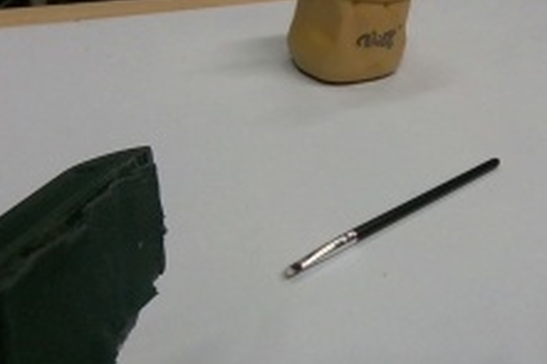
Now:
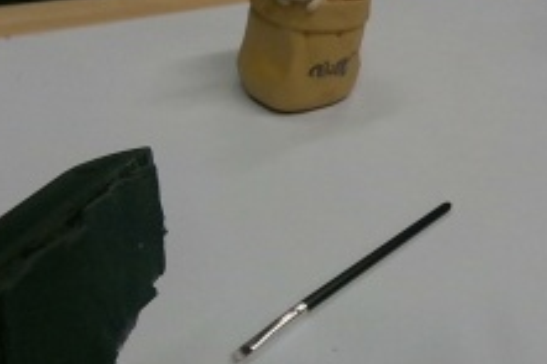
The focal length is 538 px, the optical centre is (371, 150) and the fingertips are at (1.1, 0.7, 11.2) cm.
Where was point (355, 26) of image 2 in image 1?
out of view
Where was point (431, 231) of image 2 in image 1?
[478, 184]
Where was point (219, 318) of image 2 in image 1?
[269, 242]
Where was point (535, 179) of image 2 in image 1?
out of view
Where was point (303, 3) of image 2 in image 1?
out of view
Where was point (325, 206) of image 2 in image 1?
[373, 159]
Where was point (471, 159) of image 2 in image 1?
[517, 127]
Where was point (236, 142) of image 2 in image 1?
[285, 106]
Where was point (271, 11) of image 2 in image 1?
out of view
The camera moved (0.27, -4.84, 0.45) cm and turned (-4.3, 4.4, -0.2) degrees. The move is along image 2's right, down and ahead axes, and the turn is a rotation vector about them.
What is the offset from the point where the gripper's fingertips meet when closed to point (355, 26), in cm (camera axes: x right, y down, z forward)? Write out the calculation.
Same point in image 1: out of view, so can't triangulate
Estimated depth ~ 34.6 cm
Right of the camera = (x - centre x) * depth / focal length = (355 - 371) * 34.6 / 538 = -1.0 cm
Down from the camera = (y - centre y) * depth / focal length = (26 - 150) * 34.6 / 538 = -8.0 cm
Offset = (right, down, depth) - fingertips = (-1.0, -8.0, 34.6) - (1.1, 0.7, 11.2) = (-2.1, -8.7, 23.4) cm
Would the fingertips close on that exact spot? no
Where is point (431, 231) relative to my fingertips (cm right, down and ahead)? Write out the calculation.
Same point in image 1: (478, 184)
Lens distortion: small
Without the rotation = (478, 184) rotated by (4.3, -4.4, 0.2) degrees = (435, 144)
Disparity in y = 144 - 231 = -87 px
Pixels from centre = 144 - 150 = -6 px
Depth = (focal length * move down - pixels from centre * move ahead) / disparity = (538 * (-4.84) - (-6) * 0.45) / (-87) = (-2603.92 - (-2.7)) / (-87) = -2601.22 / (-87) = 29.9 cm
Right of the camera = (x - centre x) * depth / focal length = (431 - 371) * 29.9 / 538 = 3.3 cm
Down from the camera = (y - centre y) * depth / focal length = (231 - 150) * 29.9 / 538 = 4.5 cm
Offset = (right, down, depth) - fingertips = (3.3, 4.5, 29.9) - (1.1, 0.7, 11.2) = (2.2, 3.8, 18.7) cm
Would the fingertips close on that exact spot? no
